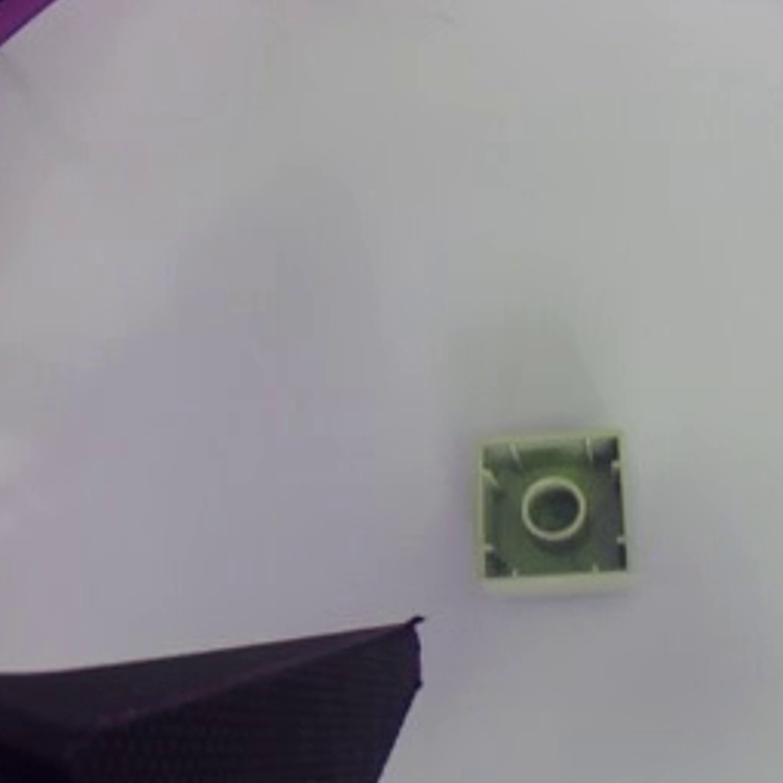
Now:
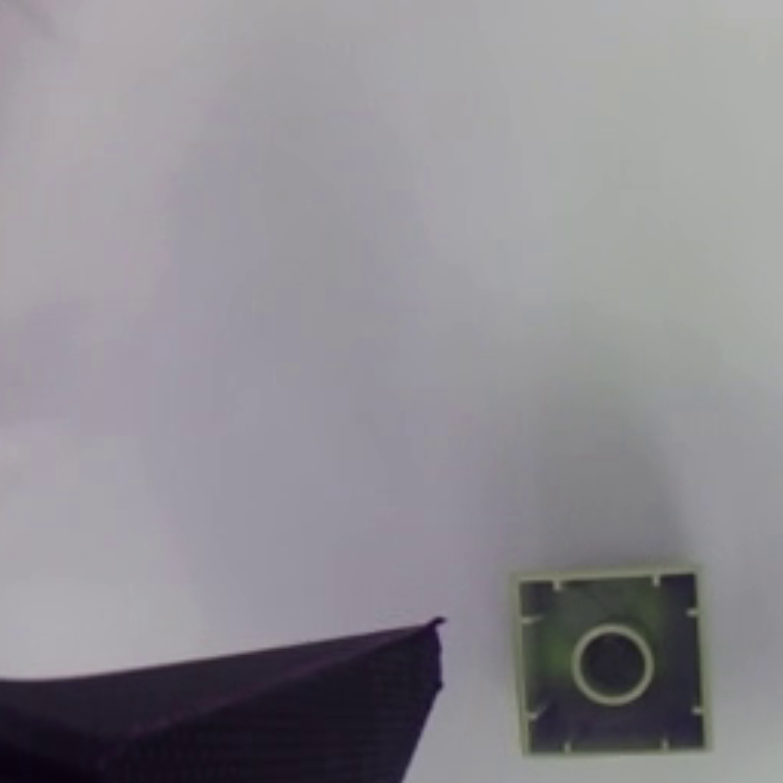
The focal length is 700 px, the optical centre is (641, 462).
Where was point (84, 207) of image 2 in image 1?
[124, 208]
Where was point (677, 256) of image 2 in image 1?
[611, 248]
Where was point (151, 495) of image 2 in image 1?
[169, 428]
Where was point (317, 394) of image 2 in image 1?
[326, 344]
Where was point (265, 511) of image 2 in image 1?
[272, 433]
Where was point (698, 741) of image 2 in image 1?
[621, 565]
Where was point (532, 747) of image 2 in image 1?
[485, 573]
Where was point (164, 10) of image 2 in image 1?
[201, 60]
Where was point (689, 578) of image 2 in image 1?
[613, 441]
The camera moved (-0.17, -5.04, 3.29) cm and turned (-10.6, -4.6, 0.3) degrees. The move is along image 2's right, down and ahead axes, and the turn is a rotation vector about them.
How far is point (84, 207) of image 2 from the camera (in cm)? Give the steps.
Match in image 1: (124, 208)
Lens distortion: too large to triangulate
Estimated depth ≈ 16.3 cm
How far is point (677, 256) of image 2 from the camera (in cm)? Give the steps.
Match in image 1: (611, 248)
Lens distortion: small
With the camera's turn undone = (611, 248) rotated by (10.6, 4.6, -0.3) degrees = (666, 96)
Shift in y = 96 − 256 = -160 px
Pixels from centre = 96 − 462 = -366 px
Depth = (focal length × move down − pixels from centre × move ahead) ÷ shift = (700 × (-5.04) − (-366) × 3.29) ÷ (-160) = (-3528 − (-1204.14)) ÷ (-160) = -2323.86 ÷ (-160) = 14.5 cm
